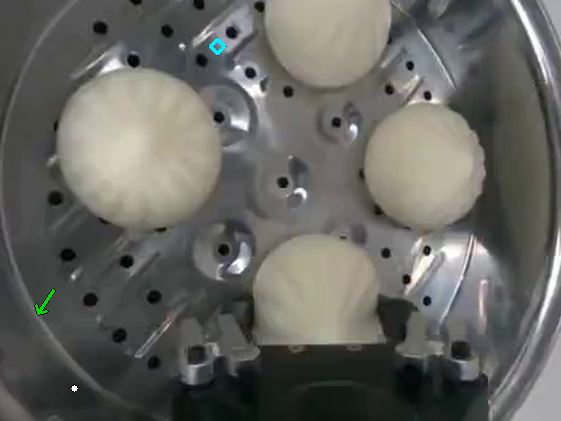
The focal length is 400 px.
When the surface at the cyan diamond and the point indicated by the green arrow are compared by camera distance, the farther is the surface at the cyan diamond.
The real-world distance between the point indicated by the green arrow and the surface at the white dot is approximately 3.9 centimetres.
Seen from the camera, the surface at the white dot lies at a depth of 18.6 centimetres.
